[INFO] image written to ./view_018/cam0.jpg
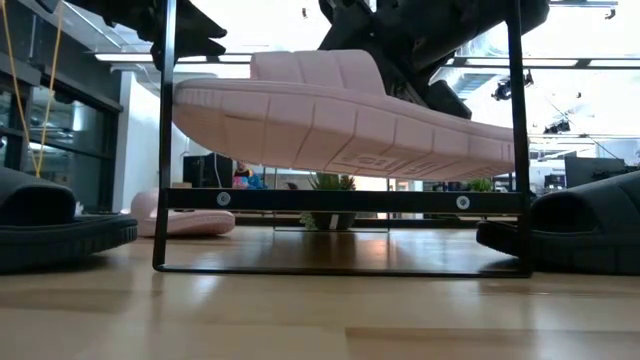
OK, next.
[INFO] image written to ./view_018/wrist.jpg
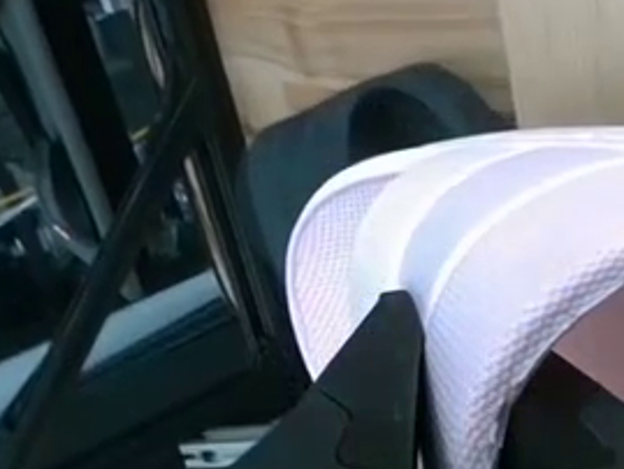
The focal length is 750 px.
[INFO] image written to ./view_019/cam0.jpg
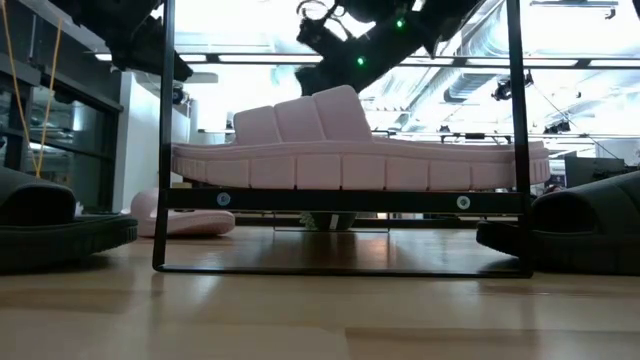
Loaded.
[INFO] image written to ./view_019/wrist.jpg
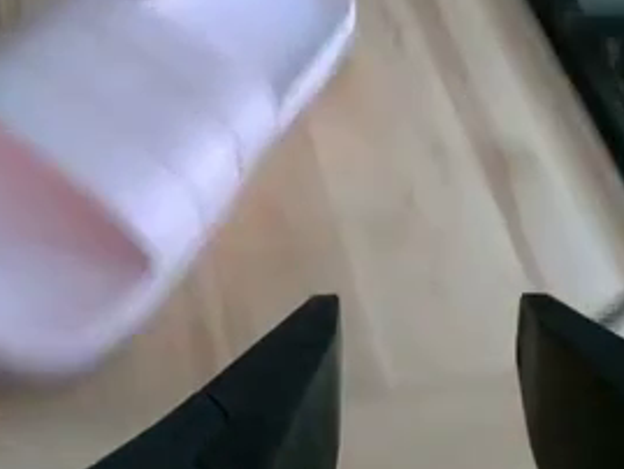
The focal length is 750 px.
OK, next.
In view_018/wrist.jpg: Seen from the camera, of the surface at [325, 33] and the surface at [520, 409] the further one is the surface at [325, 33].
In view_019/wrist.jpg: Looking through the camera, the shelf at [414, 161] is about 365 mm away.
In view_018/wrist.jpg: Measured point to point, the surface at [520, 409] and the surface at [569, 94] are 116 mm apart.
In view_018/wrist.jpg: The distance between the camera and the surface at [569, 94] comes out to 169 mm.
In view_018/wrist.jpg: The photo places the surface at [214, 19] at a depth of 478 mm.
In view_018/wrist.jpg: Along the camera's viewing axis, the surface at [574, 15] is 158 mm out.
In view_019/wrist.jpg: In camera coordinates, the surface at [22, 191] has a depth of 249 mm.
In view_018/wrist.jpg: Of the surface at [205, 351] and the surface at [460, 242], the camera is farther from the surface at [205, 351].
